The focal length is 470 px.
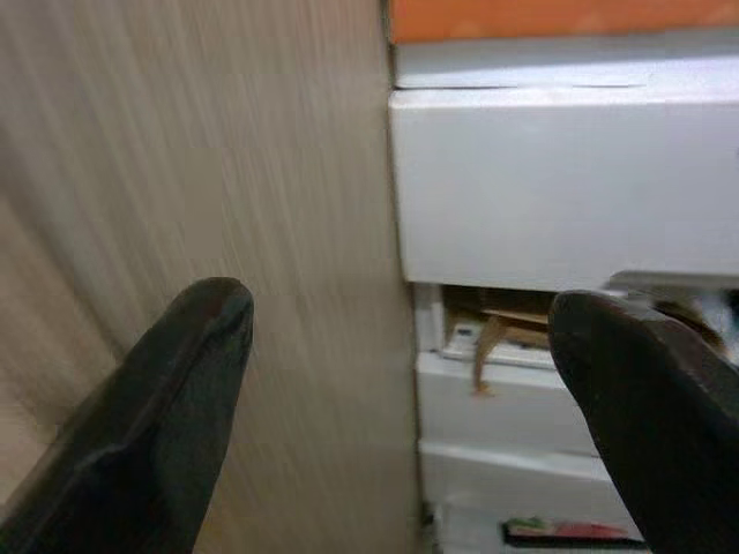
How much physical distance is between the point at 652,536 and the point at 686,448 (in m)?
0.018

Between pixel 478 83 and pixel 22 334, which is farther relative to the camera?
pixel 478 83

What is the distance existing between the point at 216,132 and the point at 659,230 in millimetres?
286

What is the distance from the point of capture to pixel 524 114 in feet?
0.887

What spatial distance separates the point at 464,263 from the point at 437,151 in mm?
91

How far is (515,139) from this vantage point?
0.920ft

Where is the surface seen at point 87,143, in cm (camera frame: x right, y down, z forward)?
(-4.5, -2.1, 7.3)

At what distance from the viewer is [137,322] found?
0.288 ft

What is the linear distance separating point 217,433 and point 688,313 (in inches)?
14.81

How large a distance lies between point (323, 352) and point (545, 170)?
181 mm

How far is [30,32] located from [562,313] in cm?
9.9

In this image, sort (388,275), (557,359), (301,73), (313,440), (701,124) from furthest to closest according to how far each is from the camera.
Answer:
(388,275) > (701,124) > (313,440) > (301,73) > (557,359)

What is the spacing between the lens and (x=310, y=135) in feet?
0.553

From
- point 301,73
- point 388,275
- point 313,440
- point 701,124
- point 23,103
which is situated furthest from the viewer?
point 388,275

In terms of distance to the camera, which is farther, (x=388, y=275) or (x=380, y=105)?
(x=388, y=275)

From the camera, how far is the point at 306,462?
189 mm

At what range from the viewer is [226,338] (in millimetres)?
81

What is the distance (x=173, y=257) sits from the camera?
97mm

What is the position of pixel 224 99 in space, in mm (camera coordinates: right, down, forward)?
(-35, -41, 111)

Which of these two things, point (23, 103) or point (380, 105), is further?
point (380, 105)

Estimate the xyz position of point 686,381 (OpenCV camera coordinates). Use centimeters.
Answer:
(4.1, 1.4, 6.2)

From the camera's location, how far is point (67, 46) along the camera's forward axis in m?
0.068

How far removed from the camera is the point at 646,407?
0.070 meters
